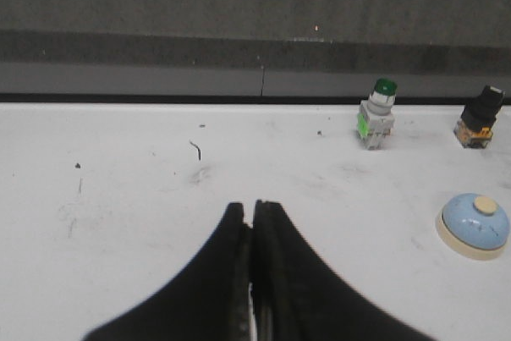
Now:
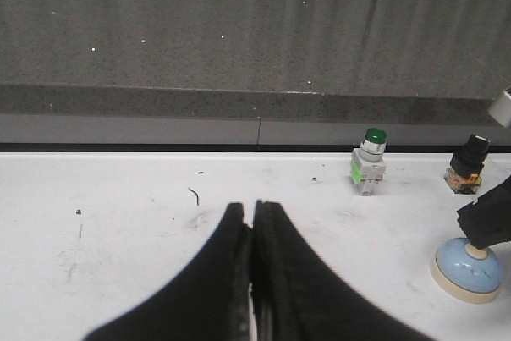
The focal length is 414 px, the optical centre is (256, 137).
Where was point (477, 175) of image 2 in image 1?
[488, 129]
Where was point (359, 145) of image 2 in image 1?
[367, 97]
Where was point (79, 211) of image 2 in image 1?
[78, 165]
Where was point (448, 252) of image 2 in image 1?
[456, 208]
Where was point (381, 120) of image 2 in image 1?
[392, 70]
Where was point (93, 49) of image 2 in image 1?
out of view
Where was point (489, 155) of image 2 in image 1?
[503, 108]
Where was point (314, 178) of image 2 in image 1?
[319, 132]
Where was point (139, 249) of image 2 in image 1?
[140, 203]
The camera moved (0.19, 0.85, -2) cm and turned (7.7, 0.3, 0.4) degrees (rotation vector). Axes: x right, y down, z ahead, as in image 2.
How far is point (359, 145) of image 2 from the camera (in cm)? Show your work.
In image 1: (367, 97)
Lens distortion: small
Without the rotation = (367, 97) rotated by (-7.7, -0.3, -0.4) degrees = (364, 152)
Disparity in y = 152 - 145 = 7 px, too small to triangulate
Depth ≈ 60.1 cm
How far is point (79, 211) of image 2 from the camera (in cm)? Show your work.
In image 1: (78, 165)
Lens distortion: small
Without the rotation = (78, 165) rotated by (-7.7, -0.3, -0.4) degrees = (72, 223)
Disparity in y = 223 - 211 = 12 px
Pixels from centre = 223 - 137 = 86 px
Depth = (focal length × move down - pixels from centre × move ahead) / disparity = (414 × 0.85 - 86 × (-2)) / 12 = (351.9 - (-172)) / 12 = 523.9 / 12 = 43.7 cm
